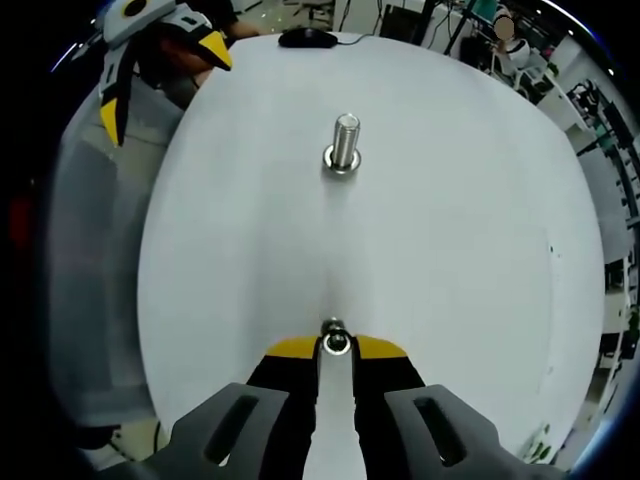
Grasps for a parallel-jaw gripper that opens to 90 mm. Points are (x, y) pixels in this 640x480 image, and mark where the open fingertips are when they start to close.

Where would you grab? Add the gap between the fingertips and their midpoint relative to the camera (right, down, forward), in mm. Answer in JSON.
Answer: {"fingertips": [[320, 142], [367, 151]], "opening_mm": 41, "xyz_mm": [14, -83, 166]}

